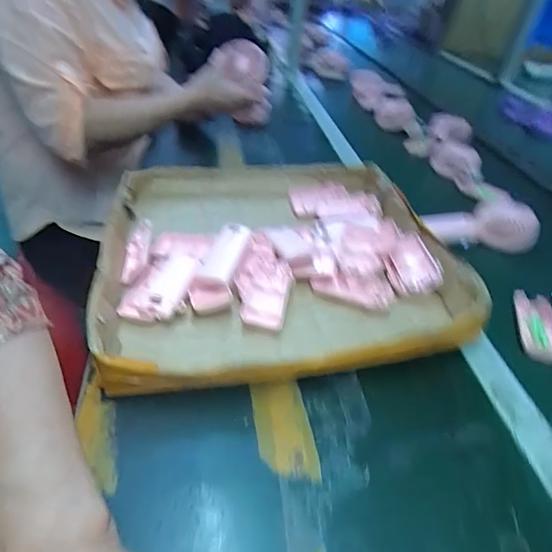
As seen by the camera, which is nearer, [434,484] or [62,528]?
[62,528]

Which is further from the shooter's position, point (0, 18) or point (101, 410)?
point (0, 18)

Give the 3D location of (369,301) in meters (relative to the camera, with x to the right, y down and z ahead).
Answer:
(0.114, 0.031, 0.483)

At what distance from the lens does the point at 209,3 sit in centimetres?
146.7

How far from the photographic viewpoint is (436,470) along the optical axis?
0.34 m

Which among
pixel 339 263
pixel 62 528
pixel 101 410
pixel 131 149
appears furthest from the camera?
pixel 131 149

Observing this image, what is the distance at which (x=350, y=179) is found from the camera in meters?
0.65

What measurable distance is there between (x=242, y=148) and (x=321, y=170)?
0.34m

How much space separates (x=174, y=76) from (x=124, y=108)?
0.43 meters

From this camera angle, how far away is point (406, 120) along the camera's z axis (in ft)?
3.40

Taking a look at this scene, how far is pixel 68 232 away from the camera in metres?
0.80

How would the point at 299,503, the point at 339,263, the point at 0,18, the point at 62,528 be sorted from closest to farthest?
the point at 62,528 < the point at 299,503 < the point at 339,263 < the point at 0,18

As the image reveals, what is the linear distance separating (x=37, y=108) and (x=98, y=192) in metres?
0.20

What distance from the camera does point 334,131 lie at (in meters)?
1.00

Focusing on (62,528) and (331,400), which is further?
(331,400)

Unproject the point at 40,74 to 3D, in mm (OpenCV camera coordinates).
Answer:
(-349, -299, 587)

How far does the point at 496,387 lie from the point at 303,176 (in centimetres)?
42.4

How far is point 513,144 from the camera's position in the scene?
1.25 metres

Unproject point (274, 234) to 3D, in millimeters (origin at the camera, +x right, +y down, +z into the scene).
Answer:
(-2, -59, 569)

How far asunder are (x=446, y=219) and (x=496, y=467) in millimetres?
409

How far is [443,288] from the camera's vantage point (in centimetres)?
46.3

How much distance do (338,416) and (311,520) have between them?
9.5cm

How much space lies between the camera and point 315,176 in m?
0.67
